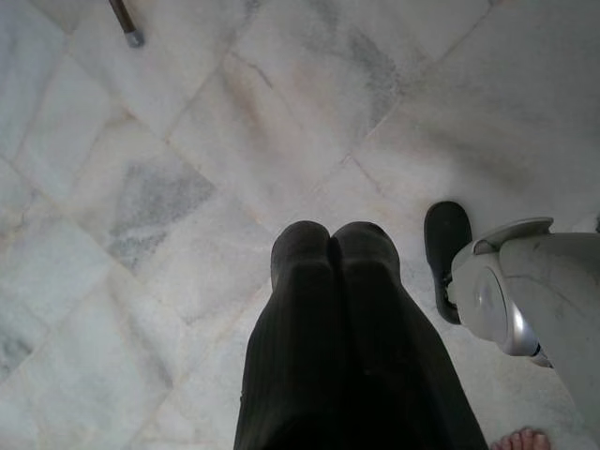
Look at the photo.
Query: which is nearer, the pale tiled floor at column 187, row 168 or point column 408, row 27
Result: Point column 408, row 27.
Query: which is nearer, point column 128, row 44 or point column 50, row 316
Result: Point column 128, row 44.
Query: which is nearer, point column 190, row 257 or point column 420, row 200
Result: Point column 420, row 200.
